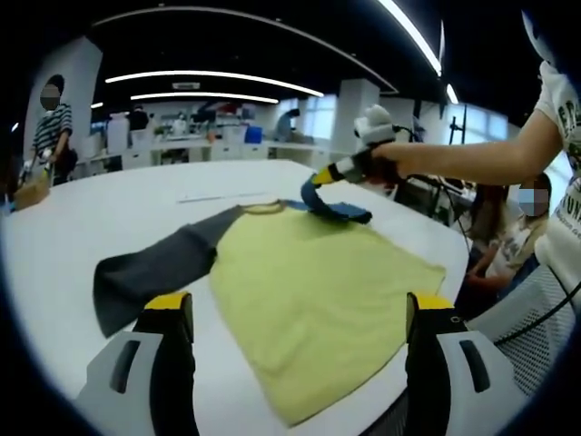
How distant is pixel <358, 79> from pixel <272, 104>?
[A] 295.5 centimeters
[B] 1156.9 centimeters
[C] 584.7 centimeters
A
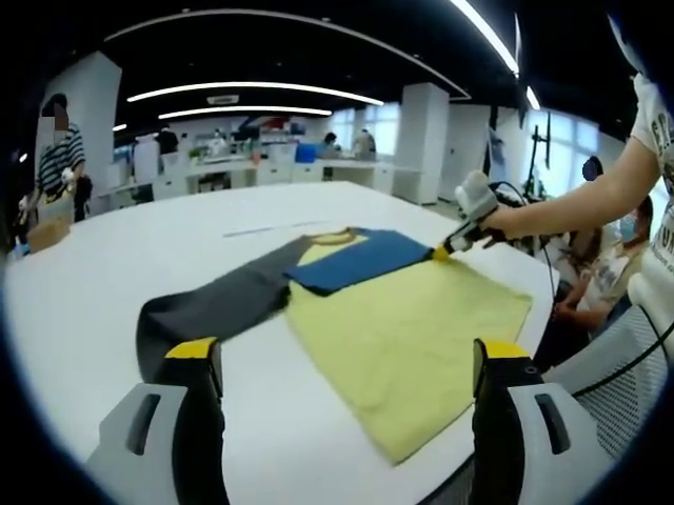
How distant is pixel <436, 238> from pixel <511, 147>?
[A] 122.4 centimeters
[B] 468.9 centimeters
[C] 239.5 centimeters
B
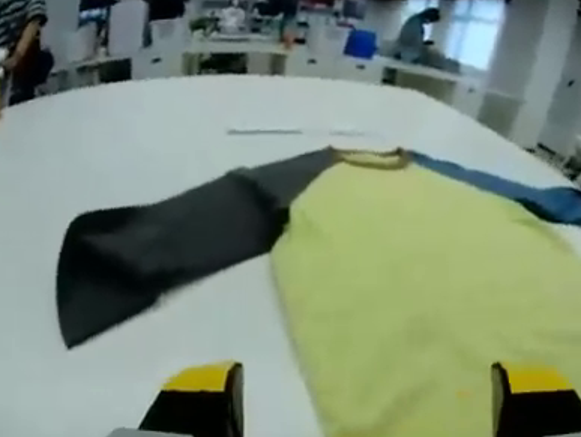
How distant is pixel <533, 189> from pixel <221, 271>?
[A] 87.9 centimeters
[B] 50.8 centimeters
B
